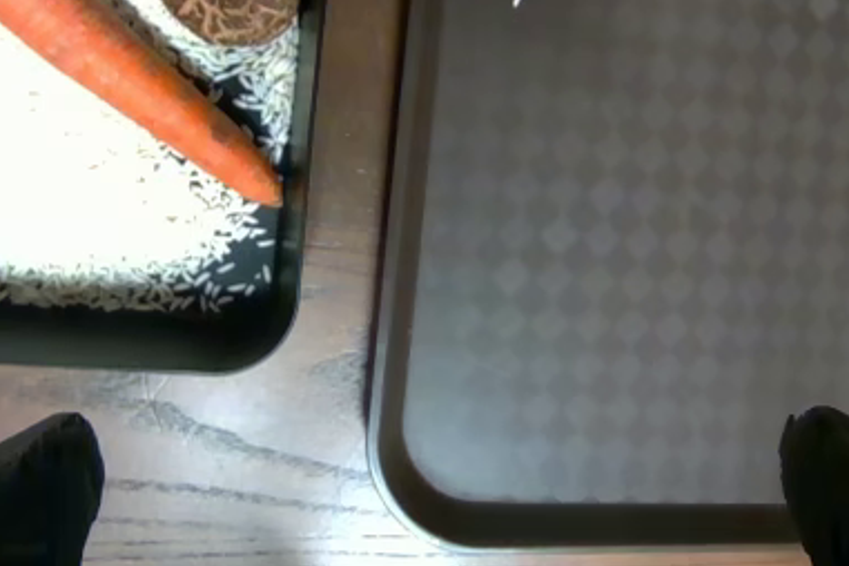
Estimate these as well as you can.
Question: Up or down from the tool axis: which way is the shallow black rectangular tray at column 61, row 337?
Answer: Down

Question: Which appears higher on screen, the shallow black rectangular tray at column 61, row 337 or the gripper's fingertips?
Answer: The shallow black rectangular tray at column 61, row 337

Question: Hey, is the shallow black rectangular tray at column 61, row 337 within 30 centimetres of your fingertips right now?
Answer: Yes

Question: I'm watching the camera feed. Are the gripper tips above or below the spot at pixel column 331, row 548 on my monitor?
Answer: Above

